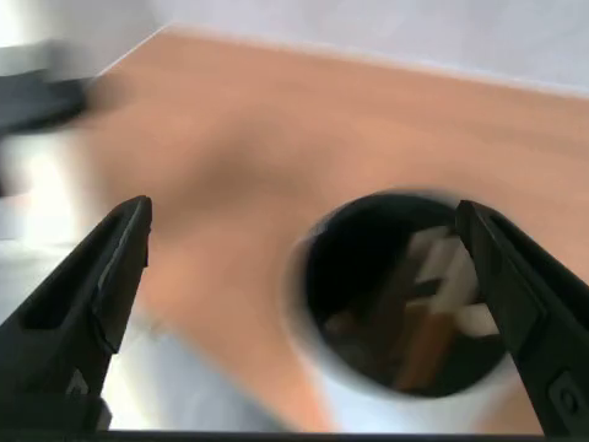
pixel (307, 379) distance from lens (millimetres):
438
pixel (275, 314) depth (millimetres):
495
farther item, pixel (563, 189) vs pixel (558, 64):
pixel (558, 64)
